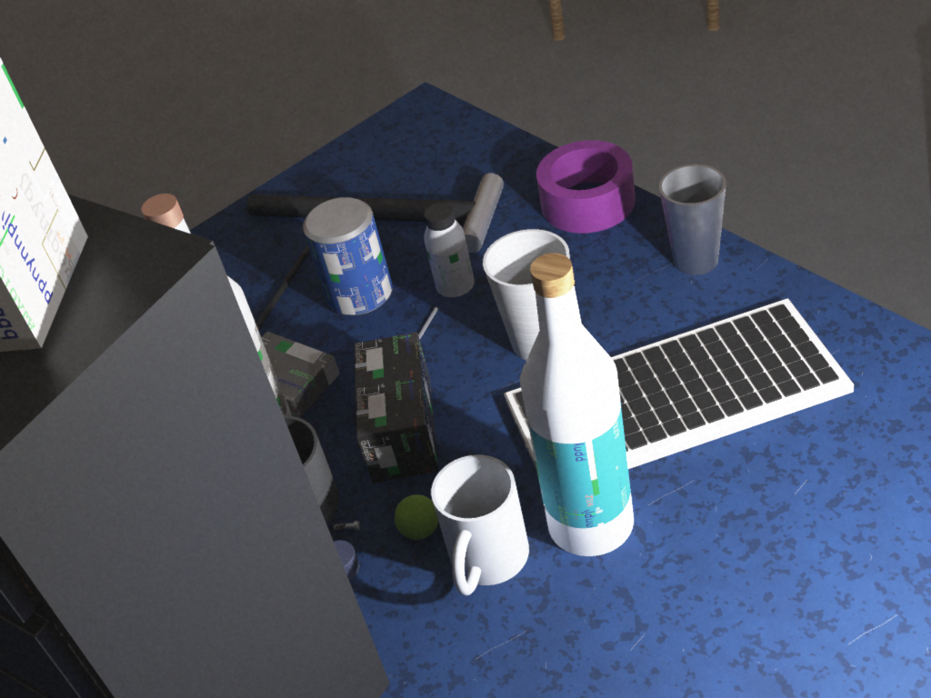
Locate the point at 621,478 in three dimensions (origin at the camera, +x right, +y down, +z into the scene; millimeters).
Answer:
(129, 107, 1027)

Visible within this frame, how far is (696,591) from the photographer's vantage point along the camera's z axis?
1.032m

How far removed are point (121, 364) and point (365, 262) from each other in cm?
65.6

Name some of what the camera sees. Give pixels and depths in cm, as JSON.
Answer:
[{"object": "cup", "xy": [694, 219], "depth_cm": 124.1}, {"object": "pen", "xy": [283, 288], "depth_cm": 139.1}]

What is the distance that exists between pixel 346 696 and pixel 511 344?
42.8cm

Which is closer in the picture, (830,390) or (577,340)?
(577,340)

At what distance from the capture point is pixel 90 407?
0.647 metres

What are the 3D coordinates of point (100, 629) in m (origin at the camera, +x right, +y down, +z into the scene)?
(-0.206, 0.158, 0.702)

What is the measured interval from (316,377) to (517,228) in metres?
0.307

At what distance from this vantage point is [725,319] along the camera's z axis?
1231 mm

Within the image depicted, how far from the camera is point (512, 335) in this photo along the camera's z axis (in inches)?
48.69

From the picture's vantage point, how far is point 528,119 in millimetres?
2889

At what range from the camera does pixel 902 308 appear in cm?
226.8

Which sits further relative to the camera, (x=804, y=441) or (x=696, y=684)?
(x=804, y=441)

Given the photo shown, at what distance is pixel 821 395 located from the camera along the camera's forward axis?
114.4cm

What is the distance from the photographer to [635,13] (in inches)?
123.72

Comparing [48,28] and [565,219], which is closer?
[565,219]

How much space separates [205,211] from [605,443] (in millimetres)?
2029
